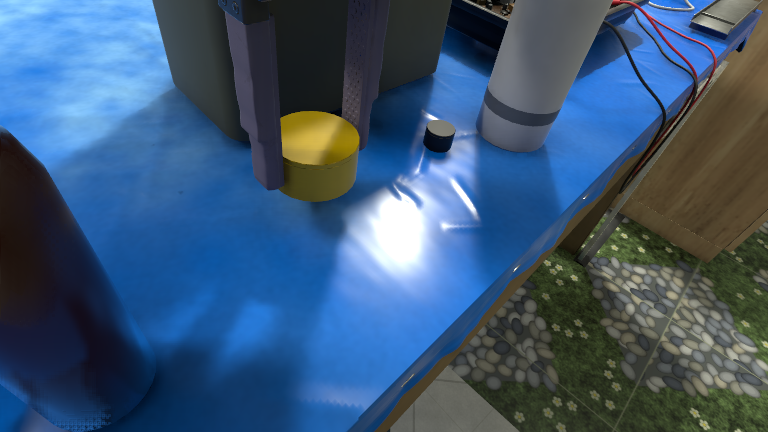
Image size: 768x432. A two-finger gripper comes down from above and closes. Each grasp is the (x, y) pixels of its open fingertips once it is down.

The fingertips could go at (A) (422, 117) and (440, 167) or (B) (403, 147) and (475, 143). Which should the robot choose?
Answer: A

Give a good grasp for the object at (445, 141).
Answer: [[424, 119], [447, 165]]

